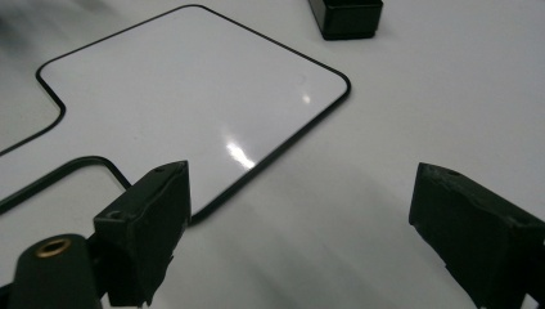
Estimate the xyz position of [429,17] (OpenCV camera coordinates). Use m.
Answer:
(0.153, -0.133, 0.269)

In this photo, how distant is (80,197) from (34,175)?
34mm

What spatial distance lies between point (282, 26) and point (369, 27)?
79mm

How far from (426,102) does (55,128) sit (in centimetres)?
25.3

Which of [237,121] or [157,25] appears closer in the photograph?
[237,121]

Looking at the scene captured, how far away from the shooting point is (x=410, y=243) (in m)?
0.133

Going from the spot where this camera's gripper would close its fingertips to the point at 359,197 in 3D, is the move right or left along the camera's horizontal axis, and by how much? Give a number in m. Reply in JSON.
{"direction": "right", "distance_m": 0.038}

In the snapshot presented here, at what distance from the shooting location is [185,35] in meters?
0.252

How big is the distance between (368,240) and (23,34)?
35.2 cm

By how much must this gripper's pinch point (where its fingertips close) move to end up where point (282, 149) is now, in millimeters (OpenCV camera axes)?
(-3, -9, 55)

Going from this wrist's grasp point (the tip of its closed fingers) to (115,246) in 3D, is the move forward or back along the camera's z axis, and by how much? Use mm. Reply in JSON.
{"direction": "back", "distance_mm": 54}

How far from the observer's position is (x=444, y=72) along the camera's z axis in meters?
0.216

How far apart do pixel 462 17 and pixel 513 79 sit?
0.095 metres

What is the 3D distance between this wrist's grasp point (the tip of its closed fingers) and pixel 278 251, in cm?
4.5

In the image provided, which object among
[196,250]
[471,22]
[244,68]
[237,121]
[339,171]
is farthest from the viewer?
[471,22]

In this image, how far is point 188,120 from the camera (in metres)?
0.185

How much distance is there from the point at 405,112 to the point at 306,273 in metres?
0.128

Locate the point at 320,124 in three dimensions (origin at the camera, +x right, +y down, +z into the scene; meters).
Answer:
(0.032, -0.020, 0.183)

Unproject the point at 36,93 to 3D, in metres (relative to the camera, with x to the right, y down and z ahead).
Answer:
(-0.180, -0.046, 0.211)

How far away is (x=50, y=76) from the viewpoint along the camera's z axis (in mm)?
220

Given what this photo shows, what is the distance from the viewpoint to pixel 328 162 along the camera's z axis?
0.165m

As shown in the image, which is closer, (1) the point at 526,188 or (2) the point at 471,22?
(1) the point at 526,188

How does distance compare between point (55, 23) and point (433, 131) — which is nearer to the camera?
point (433, 131)

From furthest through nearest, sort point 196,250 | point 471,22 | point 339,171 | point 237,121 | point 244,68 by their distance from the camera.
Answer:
point 471,22, point 244,68, point 237,121, point 339,171, point 196,250

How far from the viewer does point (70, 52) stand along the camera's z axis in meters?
0.246

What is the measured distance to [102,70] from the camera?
8.81 inches

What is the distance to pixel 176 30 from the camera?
25.9cm
